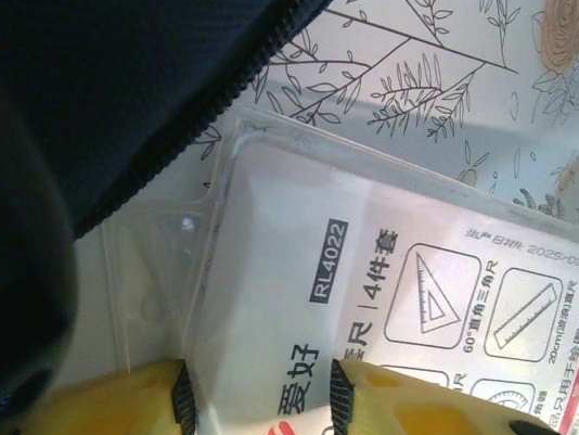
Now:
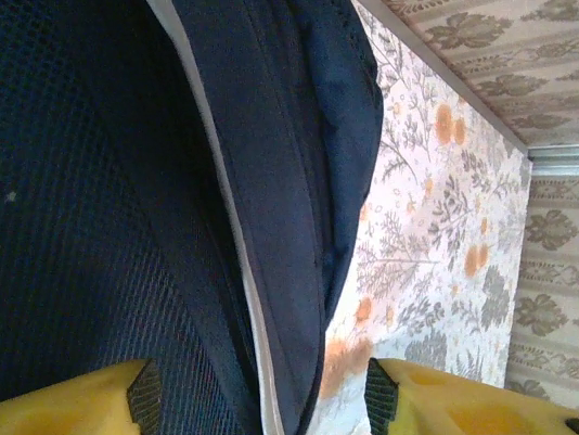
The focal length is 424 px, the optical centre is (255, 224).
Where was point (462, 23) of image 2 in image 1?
out of view
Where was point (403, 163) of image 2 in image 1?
out of view
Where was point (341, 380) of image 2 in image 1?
[576, 49]
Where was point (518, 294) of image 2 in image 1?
out of view
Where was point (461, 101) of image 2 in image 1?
out of view
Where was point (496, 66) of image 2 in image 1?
out of view
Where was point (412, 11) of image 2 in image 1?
out of view
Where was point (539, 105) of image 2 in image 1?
out of view
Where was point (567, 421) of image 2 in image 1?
on the gripper
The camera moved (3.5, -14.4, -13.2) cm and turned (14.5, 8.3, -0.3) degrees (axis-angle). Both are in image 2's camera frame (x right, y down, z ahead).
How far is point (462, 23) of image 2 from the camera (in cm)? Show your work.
In image 1: out of view, so can't triangulate
Depth ≈ 37.6 cm
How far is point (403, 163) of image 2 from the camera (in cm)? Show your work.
In image 1: out of view, so can't triangulate
Depth ≈ 36.9 cm
